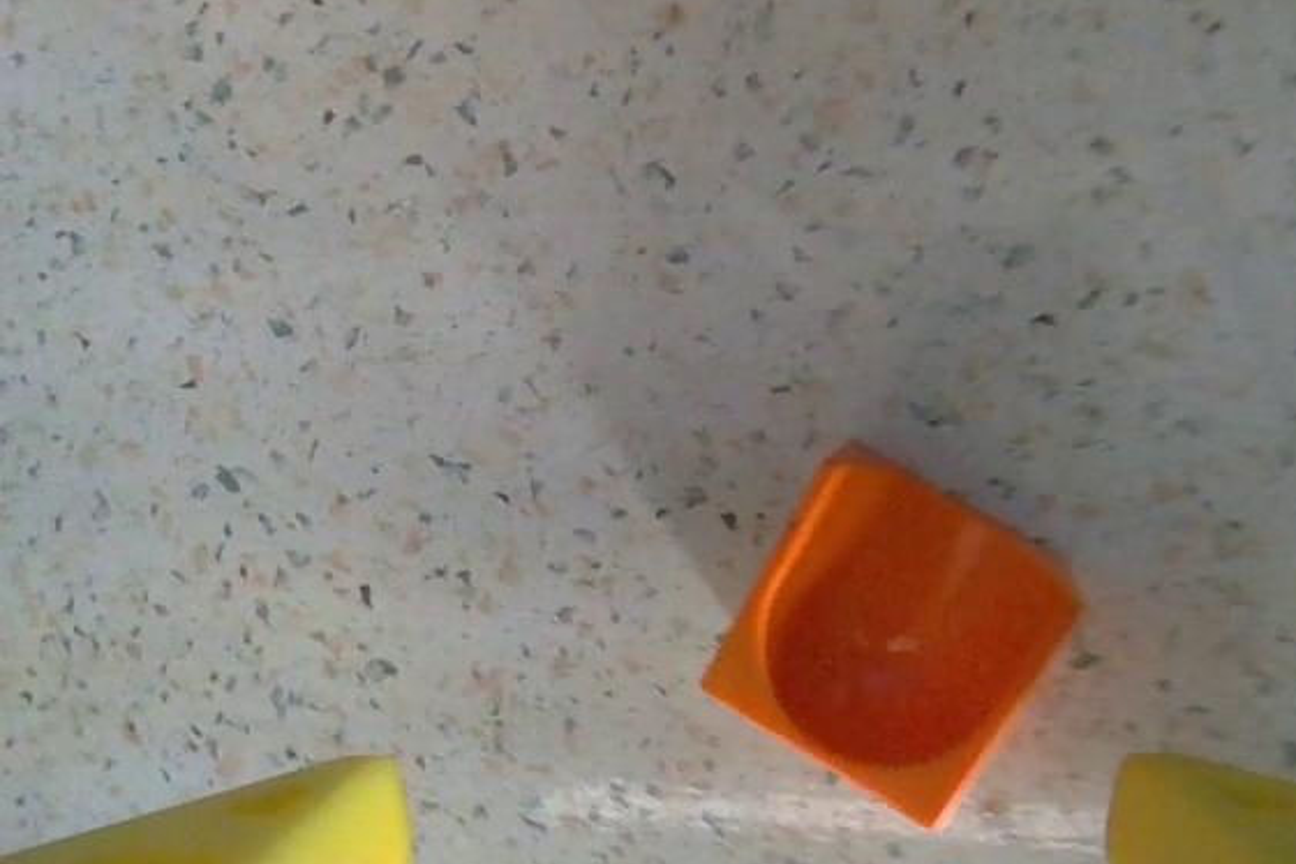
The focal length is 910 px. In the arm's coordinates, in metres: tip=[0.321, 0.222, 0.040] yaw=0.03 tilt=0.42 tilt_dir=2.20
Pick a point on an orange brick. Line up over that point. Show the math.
Orange brick: pixel (897, 636)
Spot straight below the gripper: (781, 753)
Offset right in the picture: about 0.012 m
Offset up in the picture: about 0.014 m
Picture right, in the arm's axes = (cos(yaw), sin(yaw)) = (cos(0.03), sin(0.03)) = (1.000, 0.030)
Picture up, in the arm's axes = (-sin(yaw), cos(yaw)) = (-0.030, 1.000)
Move = offset right * picture right + offset up * picture up = 0.012 * (1.000, 0.030) + 0.014 * (-0.030, 1.000) = (0.012, 0.014) m
New position = tip + move = (0.321, 0.222) + (0.012, 0.014) = (0.333, 0.236) m
Distance to move = sqrt(0.012^2 + 0.014^2) = 0.018 m
Lined up before the move (within 0.02 m)? 0.018 < 0.02, so yes
